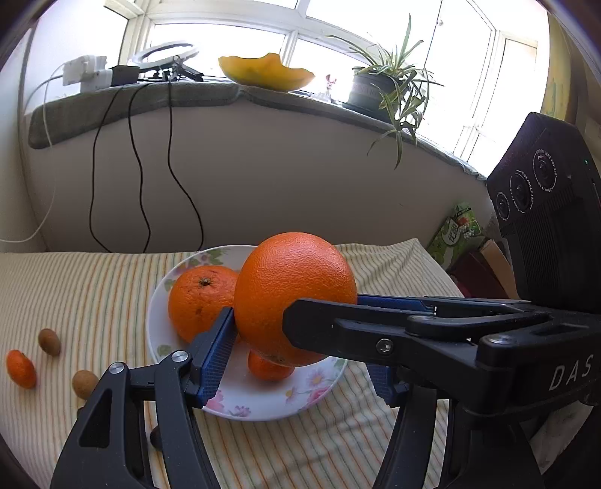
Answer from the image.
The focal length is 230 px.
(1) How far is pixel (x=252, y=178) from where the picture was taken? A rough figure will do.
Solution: 40 cm
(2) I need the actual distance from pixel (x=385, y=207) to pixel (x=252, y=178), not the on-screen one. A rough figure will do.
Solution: 35 cm
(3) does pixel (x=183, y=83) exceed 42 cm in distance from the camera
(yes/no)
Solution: no
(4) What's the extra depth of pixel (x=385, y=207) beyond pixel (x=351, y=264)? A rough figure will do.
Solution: 24 cm
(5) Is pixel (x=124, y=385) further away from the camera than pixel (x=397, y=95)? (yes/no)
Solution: no
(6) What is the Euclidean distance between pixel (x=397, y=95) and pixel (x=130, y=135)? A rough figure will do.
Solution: 44 cm
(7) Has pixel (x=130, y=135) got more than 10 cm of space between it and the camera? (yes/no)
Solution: yes
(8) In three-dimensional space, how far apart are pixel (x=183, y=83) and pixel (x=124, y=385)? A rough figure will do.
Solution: 38 cm
